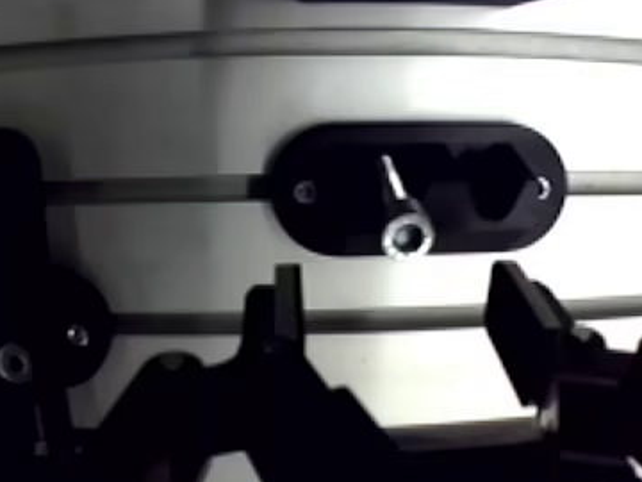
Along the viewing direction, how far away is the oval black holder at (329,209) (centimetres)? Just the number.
22.6

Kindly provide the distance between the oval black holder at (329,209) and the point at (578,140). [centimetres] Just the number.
9.7

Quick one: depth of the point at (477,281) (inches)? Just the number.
9.8

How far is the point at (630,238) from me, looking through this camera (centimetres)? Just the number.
24.9

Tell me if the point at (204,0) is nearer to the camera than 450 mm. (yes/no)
yes

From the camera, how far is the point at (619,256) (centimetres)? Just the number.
25.1

